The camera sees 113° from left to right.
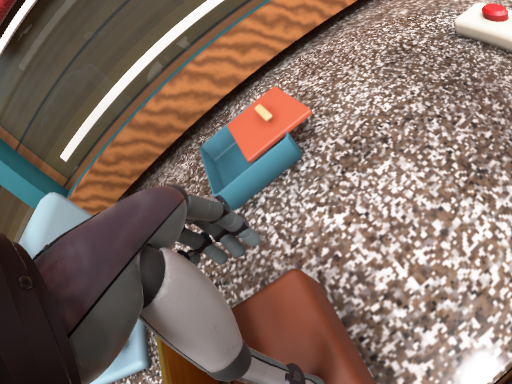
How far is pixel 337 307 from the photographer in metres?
0.195

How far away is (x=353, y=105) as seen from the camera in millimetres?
319

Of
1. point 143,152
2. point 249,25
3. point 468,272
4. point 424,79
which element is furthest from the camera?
point 143,152

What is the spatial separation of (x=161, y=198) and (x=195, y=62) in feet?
1.452

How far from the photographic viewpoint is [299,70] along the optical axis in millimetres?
460

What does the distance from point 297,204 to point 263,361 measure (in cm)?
19.9

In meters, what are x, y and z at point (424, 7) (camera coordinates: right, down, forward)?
(0.338, -0.370, 0.348)

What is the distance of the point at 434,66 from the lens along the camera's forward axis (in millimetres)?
265

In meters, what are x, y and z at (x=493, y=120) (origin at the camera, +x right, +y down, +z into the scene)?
(0.246, -0.074, 0.181)

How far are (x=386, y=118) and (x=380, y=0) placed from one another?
44.9cm

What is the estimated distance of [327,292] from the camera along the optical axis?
0.684 ft

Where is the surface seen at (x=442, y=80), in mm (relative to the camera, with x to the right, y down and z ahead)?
(235, -141, 247)

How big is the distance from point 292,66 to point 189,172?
29.9cm

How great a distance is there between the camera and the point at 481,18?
211mm

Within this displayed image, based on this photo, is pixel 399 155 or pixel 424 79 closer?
pixel 399 155

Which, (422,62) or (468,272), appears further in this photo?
(422,62)

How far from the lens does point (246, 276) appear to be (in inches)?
10.62

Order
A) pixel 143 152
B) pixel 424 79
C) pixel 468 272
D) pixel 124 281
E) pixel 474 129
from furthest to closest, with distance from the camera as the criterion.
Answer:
1. pixel 143 152
2. pixel 424 79
3. pixel 474 129
4. pixel 468 272
5. pixel 124 281

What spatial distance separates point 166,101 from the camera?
0.484 metres

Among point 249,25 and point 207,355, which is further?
point 249,25

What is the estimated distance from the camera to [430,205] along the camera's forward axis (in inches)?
7.55

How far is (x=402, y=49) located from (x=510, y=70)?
0.582 feet

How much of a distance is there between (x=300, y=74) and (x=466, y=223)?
0.388 metres
